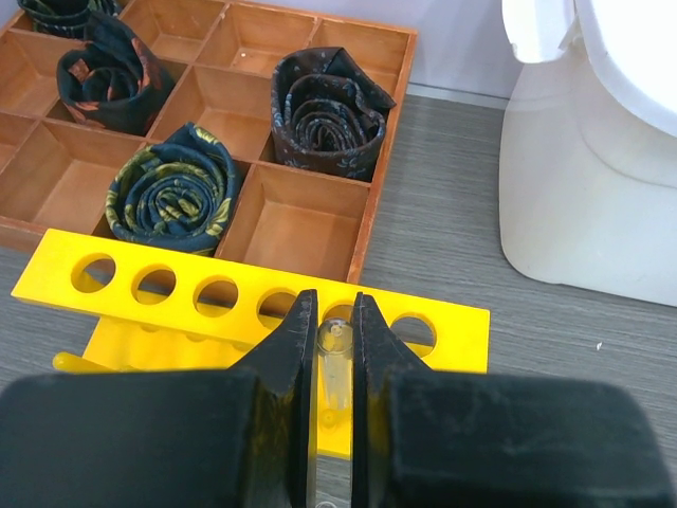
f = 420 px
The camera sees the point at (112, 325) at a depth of 268 millimetres.
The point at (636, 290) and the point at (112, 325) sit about 350 millimetres from each other.
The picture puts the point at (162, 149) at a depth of 283 millimetres.
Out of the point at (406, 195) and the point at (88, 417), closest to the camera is the point at (88, 417).
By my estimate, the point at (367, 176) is 293 millimetres from the camera.
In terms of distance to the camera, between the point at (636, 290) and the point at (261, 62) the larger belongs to the point at (261, 62).
